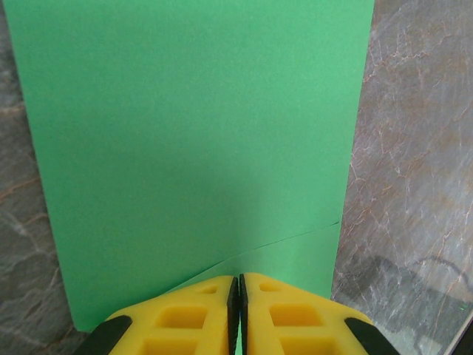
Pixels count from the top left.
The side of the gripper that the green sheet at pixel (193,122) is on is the left.
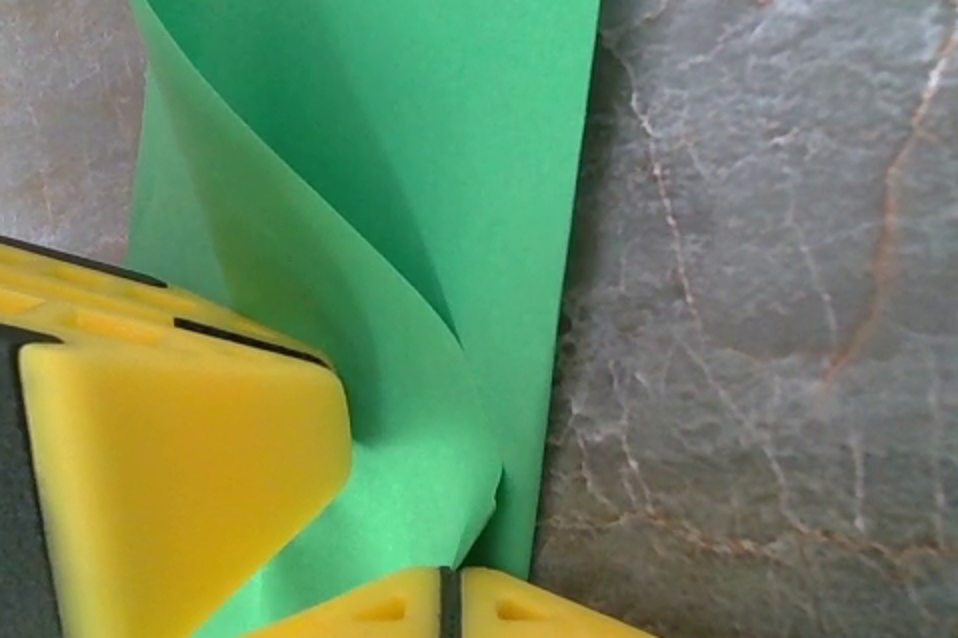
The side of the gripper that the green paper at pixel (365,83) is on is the left.
